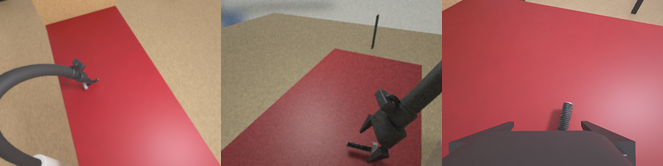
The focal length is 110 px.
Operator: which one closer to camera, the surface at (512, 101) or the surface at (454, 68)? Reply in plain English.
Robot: Looking at the surface at (512, 101) and the surface at (454, 68), what sits nearer the lens is the surface at (512, 101).
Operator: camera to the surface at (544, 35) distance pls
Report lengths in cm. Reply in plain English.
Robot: The distance between the lens and the surface at (544, 35) is 35.1 cm.
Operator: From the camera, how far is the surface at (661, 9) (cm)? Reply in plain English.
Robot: The z-distance from the camera to the surface at (661, 9) is 189.5 cm.
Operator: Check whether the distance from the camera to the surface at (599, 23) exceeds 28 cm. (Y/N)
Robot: Y
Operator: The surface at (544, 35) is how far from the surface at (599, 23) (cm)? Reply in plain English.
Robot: The actual distance between the surface at (599, 23) and the surface at (544, 35) is close to 19.5 cm.
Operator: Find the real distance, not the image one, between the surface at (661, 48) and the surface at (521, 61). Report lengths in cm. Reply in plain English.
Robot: In the real scene, the surface at (661, 48) and the surface at (521, 61) are separated by 38.5 cm, point to point.
